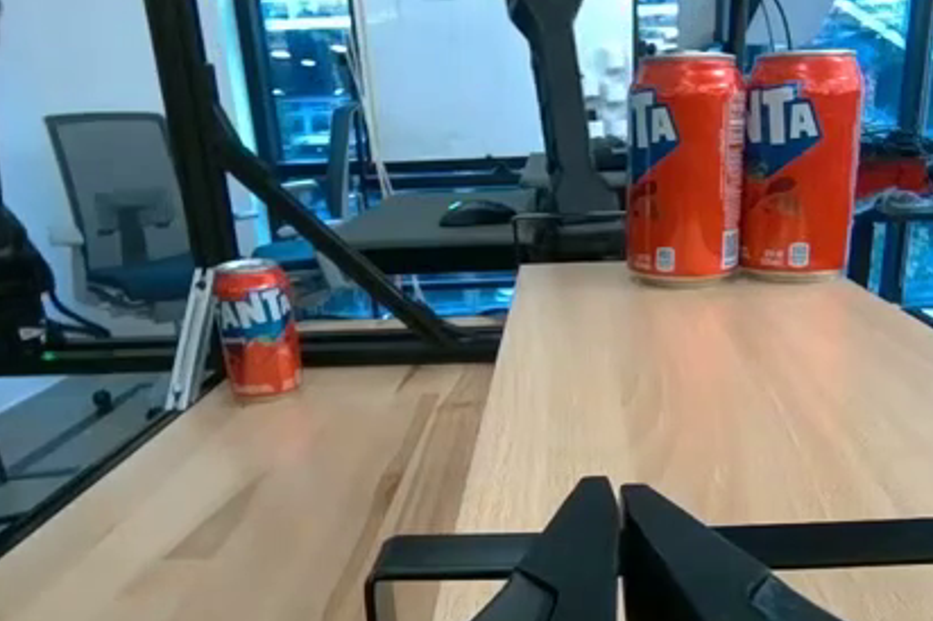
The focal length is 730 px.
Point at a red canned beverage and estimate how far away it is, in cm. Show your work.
Position in the image: (254, 288)
Edge pixels: (246, 258), (269, 395)
Span in pixels = √((269 - 246)² + (395 - 258)²) = 139 px
Physical span ≈ 12.9 cm
Depth = focal length × physical span / span in pixels = 730 × 12.9 / 139 = 67.7 cm
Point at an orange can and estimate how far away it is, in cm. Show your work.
Position in the image: (802, 130)
Edge pixels: (795, 277), (807, 53)
Span in pixels = √((807 - 795)² + (277 - 53)²) = 224 px
Physical span ≈ 11.9 cm
Depth = focal length × physical span / span in pixels = 730 × 11.9 / 224 = 38.8 cm
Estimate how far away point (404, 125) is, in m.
3.279
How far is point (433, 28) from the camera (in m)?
3.148
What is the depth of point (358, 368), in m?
0.766
